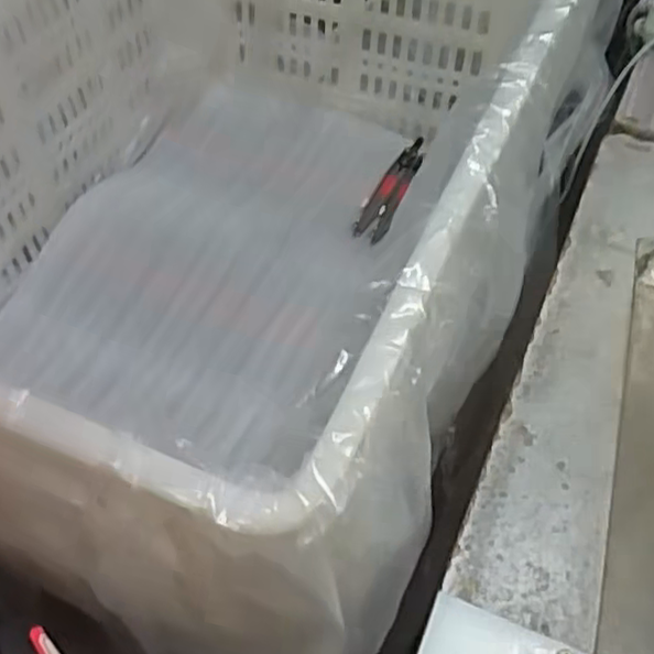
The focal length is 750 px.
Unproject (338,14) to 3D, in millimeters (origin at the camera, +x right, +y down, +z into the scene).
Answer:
(8, -244, 601)

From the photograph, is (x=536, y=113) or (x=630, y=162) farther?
(x=630, y=162)

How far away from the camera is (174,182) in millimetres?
632

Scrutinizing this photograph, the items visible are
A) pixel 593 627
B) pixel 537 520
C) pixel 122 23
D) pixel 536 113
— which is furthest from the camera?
pixel 122 23

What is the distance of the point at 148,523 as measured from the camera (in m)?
0.244

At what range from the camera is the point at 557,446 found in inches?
13.68

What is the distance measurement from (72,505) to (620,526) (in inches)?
8.77

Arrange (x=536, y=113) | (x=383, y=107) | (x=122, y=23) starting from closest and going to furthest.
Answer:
(x=536, y=113) < (x=122, y=23) < (x=383, y=107)

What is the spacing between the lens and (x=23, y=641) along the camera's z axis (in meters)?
0.239

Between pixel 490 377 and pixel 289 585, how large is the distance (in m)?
0.320

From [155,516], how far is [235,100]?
512 millimetres

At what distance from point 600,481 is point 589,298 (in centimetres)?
10.7

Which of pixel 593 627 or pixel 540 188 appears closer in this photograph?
pixel 593 627

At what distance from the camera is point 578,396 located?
1.195 feet

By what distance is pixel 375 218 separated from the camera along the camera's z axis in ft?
1.949

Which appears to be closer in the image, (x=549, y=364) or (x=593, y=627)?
(x=593, y=627)

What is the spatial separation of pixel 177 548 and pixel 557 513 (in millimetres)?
168

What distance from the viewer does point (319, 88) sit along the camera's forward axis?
2.142 ft

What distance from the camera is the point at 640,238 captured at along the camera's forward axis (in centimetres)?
43.1

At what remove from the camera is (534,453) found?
0.344 metres

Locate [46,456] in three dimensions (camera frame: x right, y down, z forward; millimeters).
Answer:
(-93, 43, 243)

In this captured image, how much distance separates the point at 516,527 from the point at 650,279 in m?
0.165

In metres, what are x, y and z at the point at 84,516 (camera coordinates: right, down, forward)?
(-0.087, 0.068, 0.262)
